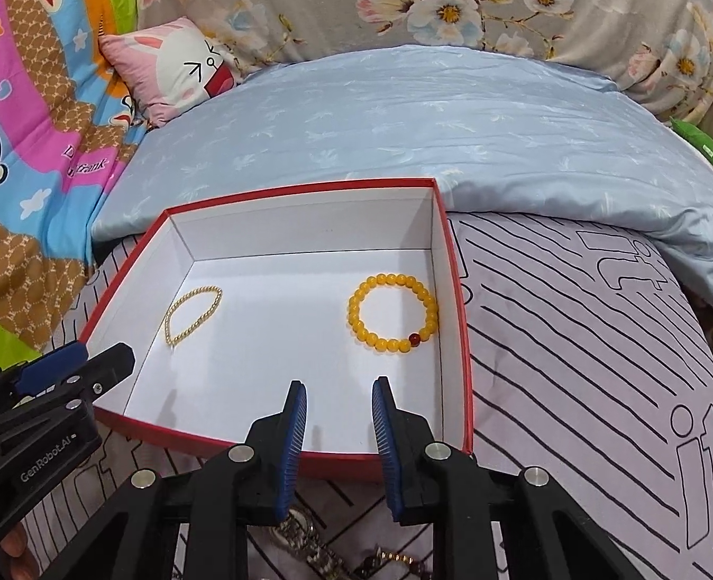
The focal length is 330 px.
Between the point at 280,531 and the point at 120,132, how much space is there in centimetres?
72.4

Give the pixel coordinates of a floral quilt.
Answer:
[497,4]

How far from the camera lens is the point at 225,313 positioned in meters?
0.24

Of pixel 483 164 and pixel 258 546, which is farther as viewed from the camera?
pixel 483 164

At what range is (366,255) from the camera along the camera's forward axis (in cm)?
26.8

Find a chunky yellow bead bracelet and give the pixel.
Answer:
[393, 321]

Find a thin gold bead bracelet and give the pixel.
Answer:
[192, 315]

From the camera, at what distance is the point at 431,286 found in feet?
0.78

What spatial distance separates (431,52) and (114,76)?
0.87m

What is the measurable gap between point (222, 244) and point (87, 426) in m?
0.22

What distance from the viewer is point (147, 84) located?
592 millimetres

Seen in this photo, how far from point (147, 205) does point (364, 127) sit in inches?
11.45

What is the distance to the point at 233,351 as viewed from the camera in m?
0.22

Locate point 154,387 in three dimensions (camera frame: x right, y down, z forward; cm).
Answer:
(-14.9, 7.0, 20.2)

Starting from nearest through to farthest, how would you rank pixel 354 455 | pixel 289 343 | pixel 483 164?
1. pixel 354 455
2. pixel 289 343
3. pixel 483 164

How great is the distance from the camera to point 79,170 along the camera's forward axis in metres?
0.40

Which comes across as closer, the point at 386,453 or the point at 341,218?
the point at 386,453

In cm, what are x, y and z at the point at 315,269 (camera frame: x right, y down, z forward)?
(-3.3, -1.7, 26.5)

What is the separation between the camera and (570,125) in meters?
0.40

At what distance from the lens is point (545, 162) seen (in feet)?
0.98
